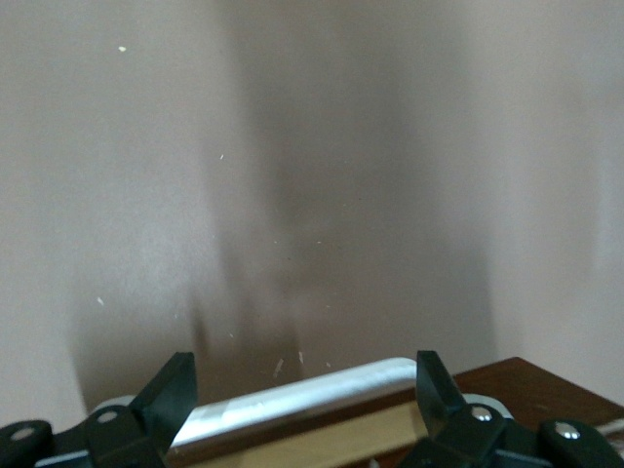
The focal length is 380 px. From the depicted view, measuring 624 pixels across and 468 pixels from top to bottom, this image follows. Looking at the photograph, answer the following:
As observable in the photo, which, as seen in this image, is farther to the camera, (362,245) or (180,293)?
(362,245)

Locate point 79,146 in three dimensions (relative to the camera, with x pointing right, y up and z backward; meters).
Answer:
(-0.176, 0.068, -0.279)

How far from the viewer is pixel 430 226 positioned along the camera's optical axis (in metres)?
0.343

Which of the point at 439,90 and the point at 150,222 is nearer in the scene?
the point at 150,222

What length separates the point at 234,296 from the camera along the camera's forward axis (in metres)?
0.312

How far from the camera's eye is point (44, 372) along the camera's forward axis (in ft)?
0.940

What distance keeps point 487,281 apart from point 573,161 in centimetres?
14.8

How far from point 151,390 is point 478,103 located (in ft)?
1.134

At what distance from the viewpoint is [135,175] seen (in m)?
0.289

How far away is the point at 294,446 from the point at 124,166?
0.233m

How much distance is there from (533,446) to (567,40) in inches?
15.73

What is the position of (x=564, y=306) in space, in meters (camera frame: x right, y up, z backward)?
(0.252, -0.069, -0.379)

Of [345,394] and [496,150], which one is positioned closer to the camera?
[345,394]

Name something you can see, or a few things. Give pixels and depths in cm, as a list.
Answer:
- handle (301, 400): 17.5 cm

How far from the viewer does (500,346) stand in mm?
368

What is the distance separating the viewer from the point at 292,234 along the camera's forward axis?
0.318 meters

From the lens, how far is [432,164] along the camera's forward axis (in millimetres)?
339

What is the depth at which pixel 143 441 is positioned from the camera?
9.1 centimetres
